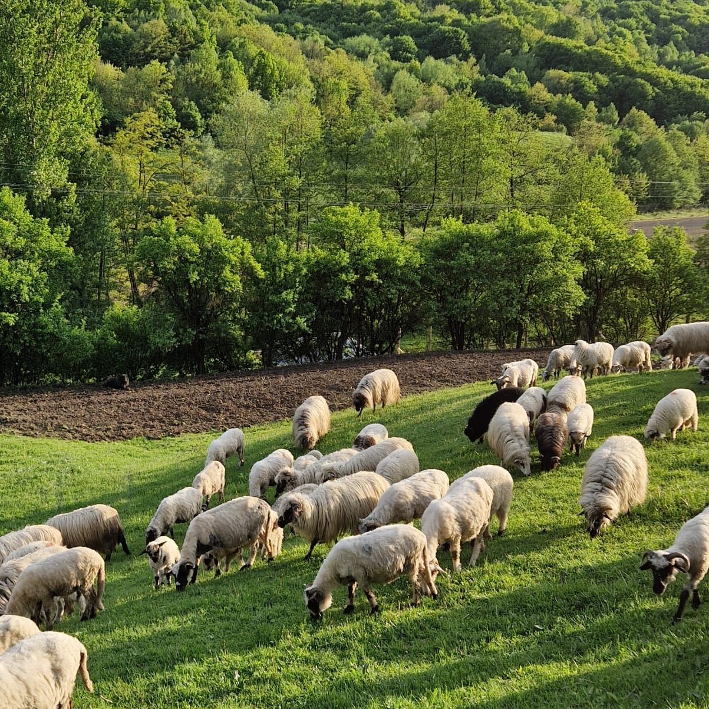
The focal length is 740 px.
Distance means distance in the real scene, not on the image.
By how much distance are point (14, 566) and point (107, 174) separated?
1688 inches

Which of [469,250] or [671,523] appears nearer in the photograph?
[671,523]

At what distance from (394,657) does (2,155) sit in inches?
1735

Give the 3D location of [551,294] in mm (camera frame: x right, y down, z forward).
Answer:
(10949, -3248, 43686)

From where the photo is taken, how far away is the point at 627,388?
73.7 ft

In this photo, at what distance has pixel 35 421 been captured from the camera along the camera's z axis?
91.2ft

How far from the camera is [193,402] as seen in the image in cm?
3033

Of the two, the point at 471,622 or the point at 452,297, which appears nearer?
the point at 471,622

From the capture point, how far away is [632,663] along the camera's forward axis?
8721mm

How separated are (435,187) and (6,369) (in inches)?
1314

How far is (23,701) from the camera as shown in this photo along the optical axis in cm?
752

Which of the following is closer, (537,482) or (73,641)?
(73,641)

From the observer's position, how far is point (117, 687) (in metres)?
9.13

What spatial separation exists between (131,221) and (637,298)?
3528 centimetres

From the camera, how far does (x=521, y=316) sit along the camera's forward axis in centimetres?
4403

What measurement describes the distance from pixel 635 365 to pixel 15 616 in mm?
24187

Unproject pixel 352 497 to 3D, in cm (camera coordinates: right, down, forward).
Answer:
(-7, 282, 1440)

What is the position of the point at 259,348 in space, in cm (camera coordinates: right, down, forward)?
(-558, -34, 4267)

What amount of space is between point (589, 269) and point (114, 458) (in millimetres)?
33977

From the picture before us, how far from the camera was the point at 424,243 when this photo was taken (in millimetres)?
44977

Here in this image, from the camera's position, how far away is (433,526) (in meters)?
12.1

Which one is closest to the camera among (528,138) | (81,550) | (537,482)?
(81,550)

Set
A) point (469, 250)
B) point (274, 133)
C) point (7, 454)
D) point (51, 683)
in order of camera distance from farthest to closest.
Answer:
point (274, 133)
point (469, 250)
point (7, 454)
point (51, 683)
